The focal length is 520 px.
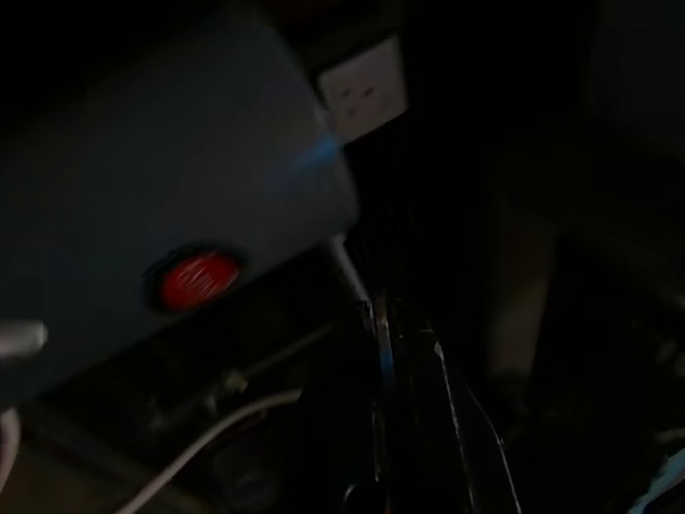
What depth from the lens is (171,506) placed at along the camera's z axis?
54.9 cm

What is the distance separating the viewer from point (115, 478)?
46.5 centimetres

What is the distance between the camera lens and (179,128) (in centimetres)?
20.1

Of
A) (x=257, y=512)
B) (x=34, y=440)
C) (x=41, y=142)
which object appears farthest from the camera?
(x=257, y=512)

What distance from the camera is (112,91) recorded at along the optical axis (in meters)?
0.21

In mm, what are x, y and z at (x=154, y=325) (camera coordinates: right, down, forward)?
(-87, 32, 235)

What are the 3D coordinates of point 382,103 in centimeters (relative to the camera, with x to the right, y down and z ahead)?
(3.8, -14.4, 48.3)

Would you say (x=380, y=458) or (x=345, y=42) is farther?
(x=345, y=42)

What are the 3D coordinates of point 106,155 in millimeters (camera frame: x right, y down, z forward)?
(-92, -39, 197)

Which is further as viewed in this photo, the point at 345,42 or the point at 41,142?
the point at 345,42

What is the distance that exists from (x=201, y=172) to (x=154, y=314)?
0.226 feet

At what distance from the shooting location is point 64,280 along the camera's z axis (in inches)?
7.88

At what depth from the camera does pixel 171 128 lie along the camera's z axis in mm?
201

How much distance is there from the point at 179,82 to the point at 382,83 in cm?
29.6

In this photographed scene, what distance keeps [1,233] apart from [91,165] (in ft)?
0.14

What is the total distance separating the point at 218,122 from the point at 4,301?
0.11m

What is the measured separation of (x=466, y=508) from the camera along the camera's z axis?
2.47 inches

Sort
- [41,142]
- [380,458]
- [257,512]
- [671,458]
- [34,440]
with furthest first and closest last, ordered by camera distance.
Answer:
[257,512]
[671,458]
[34,440]
[41,142]
[380,458]

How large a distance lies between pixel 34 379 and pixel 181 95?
142mm

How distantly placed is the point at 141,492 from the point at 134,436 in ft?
0.17

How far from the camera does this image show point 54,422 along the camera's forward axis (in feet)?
1.29

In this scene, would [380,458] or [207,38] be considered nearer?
[380,458]

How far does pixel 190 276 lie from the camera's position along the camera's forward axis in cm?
22.0
